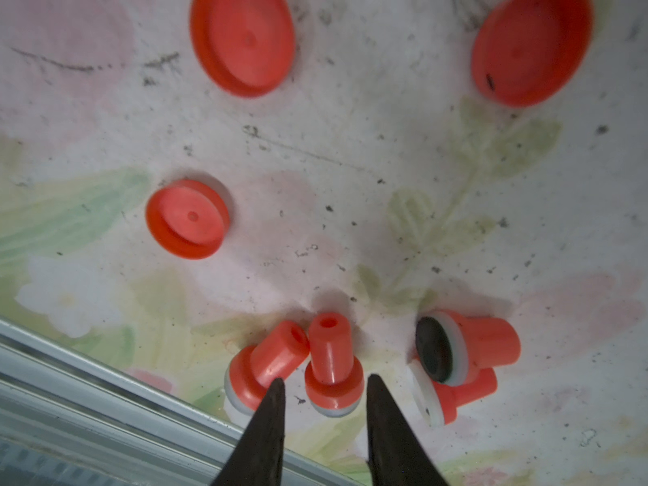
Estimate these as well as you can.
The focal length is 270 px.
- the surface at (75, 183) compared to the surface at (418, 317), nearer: surface at (75, 183)
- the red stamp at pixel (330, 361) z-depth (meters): 0.109
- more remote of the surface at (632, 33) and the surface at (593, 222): surface at (593, 222)
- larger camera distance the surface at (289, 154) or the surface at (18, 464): surface at (18, 464)
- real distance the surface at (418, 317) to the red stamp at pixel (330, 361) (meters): 0.045
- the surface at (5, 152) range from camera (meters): 0.089
